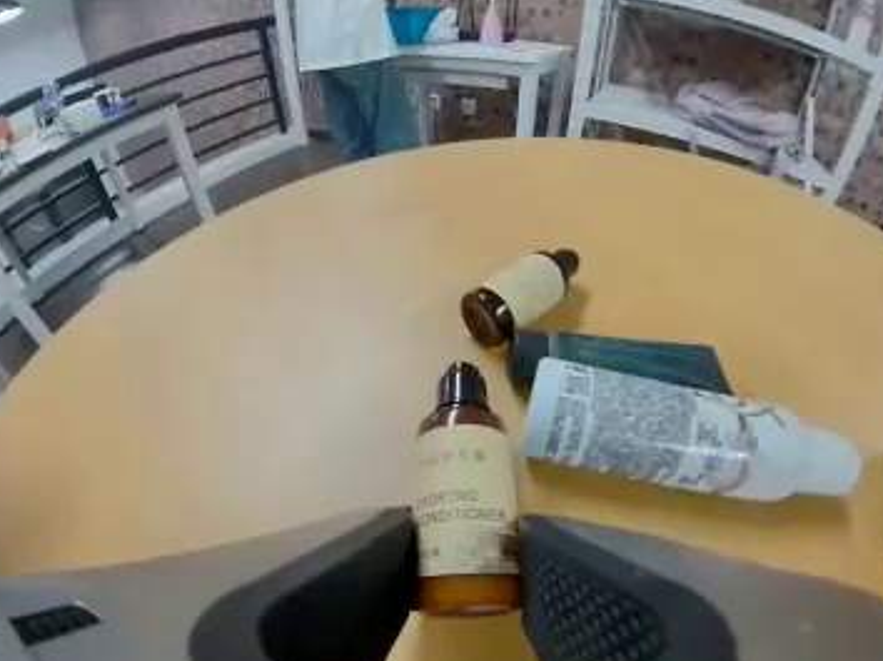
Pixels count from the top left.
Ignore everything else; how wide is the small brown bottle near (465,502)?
2.9 cm
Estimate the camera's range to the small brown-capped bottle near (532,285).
18.6 cm
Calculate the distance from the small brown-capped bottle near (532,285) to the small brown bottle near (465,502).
11.5 cm
